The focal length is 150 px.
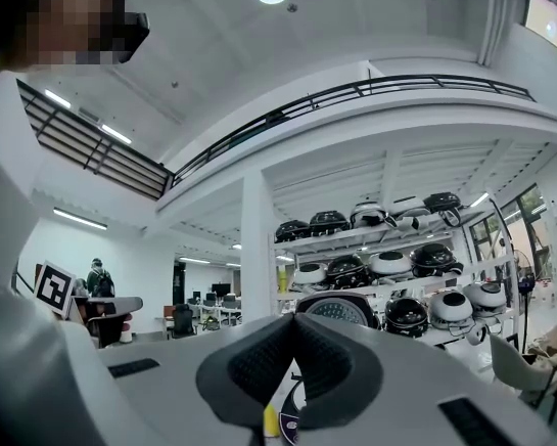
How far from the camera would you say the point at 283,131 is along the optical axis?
149.6 centimetres

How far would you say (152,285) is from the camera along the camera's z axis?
3.30m

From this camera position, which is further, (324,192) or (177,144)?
(177,144)

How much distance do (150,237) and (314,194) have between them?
4.29m

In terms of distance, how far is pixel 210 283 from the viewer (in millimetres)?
6145

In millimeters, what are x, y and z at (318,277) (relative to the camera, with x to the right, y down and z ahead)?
(312, 431, 1140)

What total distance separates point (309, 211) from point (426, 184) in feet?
7.56

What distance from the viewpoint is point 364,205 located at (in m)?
1.12

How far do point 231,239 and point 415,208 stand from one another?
4.43 m

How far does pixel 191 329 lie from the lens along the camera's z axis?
10.143 ft

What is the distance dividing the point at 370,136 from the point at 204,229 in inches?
149.78

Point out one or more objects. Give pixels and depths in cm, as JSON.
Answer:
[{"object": "lid", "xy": [340, 307], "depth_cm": 45.1}]

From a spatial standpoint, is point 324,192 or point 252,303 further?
point 324,192

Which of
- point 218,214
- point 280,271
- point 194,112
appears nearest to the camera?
point 280,271

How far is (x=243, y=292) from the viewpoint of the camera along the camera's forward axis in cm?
122.3

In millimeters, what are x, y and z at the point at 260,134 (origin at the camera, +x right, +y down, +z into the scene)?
(-219, -1002, 1657)

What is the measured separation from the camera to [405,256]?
2.918 feet

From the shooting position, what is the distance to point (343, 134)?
4.140 feet
